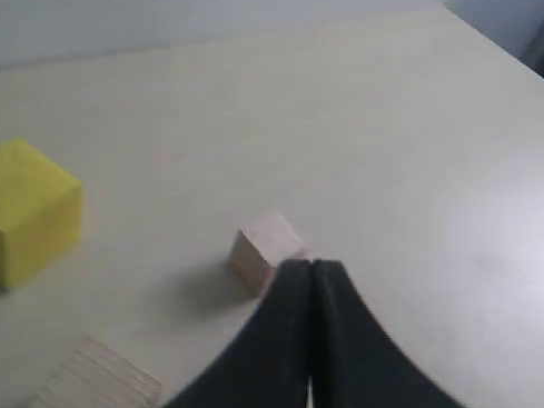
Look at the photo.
To bring the tool in line with the yellow cube at (19, 205), nudge it left.
The sideways and vertical offset from the gripper's axis to the wood cube at (96, 397) is 4.4 in left and 5.8 in down.
Looking down the gripper's axis, the fingertips are behind the wood cube at (96, 397) by 4.9 in.
